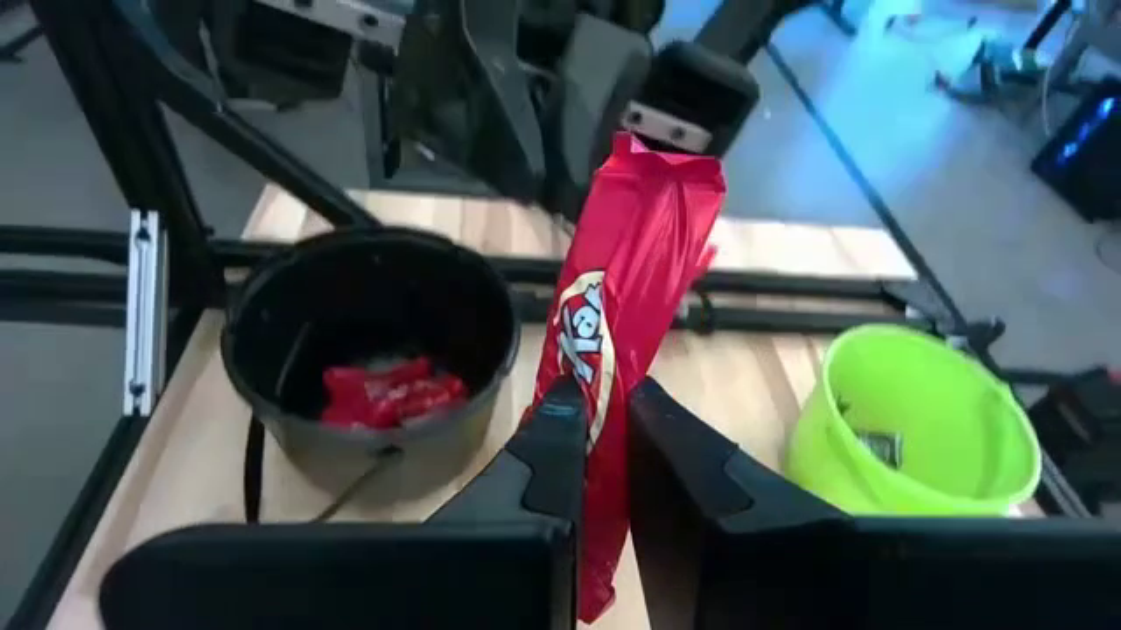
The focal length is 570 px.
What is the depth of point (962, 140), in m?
3.026
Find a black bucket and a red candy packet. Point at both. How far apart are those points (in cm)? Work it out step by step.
Black bucket: at (368, 296), depth ~ 43.8 cm
Red candy packet: at (640, 254), depth ~ 10.6 cm
Offset across the image ~ 16.0 cm
Depth offset = 43.8 - 10.6 = 33.2 cm
Distance = sqrt(offset across the image**2 + depth offset**2) = sqrt(16.0**2 + 33.2**2) = 36.9 cm
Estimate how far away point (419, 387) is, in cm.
44.8
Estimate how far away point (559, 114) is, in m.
0.165
